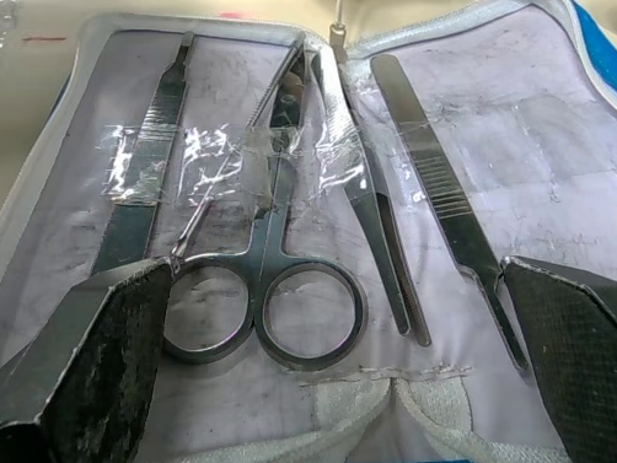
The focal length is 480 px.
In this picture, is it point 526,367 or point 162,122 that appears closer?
point 526,367

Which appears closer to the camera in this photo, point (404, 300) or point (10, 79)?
point (404, 300)

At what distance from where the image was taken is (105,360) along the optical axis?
0.067 meters

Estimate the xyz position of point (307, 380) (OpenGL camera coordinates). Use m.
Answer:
(0.000, -0.027, -0.088)

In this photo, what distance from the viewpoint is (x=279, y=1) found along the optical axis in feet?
0.685

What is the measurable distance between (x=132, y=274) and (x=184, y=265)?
0.020 metres

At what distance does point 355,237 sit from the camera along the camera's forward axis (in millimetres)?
111

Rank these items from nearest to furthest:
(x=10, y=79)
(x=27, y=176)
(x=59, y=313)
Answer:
(x=59, y=313) < (x=27, y=176) < (x=10, y=79)

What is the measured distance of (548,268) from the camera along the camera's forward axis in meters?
0.090

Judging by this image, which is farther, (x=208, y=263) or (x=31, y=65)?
(x=31, y=65)

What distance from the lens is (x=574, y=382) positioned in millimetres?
77

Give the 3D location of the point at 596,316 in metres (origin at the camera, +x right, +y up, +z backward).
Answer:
(0.041, -0.012, -0.071)

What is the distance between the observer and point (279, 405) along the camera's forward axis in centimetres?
8.5

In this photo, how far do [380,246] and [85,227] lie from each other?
0.218 feet

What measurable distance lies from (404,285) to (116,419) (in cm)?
6.1

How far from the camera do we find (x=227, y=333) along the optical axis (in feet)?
0.309

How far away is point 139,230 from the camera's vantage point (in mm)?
108

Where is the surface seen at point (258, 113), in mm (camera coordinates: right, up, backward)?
(-14, 33, -137)

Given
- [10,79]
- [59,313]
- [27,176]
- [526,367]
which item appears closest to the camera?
[59,313]

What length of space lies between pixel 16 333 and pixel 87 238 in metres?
0.026

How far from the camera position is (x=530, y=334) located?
8.9cm

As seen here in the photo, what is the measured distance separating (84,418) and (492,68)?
0.151 metres

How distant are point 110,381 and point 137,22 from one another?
14.2cm
